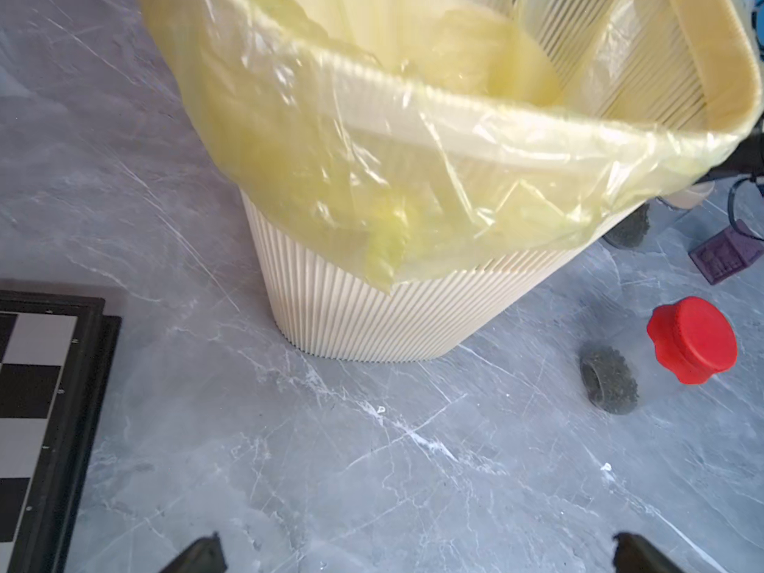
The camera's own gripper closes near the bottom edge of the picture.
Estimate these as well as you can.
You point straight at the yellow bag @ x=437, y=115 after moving 0.4 cm right and 8.6 cm up.
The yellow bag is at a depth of 11.2 cm.
